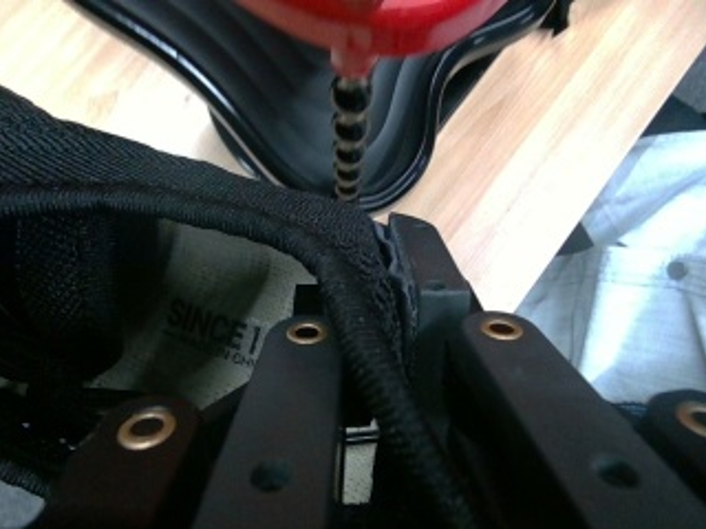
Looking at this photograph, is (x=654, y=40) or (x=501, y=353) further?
(x=654, y=40)

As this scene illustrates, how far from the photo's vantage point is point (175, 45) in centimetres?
26.5

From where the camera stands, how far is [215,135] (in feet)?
1.438

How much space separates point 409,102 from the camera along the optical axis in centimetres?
33.2

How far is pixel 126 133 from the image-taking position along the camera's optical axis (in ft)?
1.435

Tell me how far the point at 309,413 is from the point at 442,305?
35 millimetres

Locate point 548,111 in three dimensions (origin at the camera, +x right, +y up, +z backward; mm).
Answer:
(181, 143, -448)

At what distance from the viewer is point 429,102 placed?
32.9 centimetres

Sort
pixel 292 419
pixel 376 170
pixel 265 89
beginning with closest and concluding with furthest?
pixel 292 419 → pixel 265 89 → pixel 376 170

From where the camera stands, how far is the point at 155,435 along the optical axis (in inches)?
2.38

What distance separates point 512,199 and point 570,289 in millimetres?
119

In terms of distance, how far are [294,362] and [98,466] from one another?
30mm

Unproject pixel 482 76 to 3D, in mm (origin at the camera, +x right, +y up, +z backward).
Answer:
(120, 176, -448)

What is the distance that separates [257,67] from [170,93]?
0.612 feet

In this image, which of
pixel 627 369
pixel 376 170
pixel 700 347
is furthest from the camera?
pixel 627 369

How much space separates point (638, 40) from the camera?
45.8 cm

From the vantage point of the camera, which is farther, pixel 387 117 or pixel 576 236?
pixel 576 236

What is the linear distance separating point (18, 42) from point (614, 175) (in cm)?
59.6

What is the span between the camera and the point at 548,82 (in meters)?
0.451

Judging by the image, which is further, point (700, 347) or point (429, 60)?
point (700, 347)

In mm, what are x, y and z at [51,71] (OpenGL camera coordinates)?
(-287, 184, -443)

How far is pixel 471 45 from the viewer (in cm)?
33.4
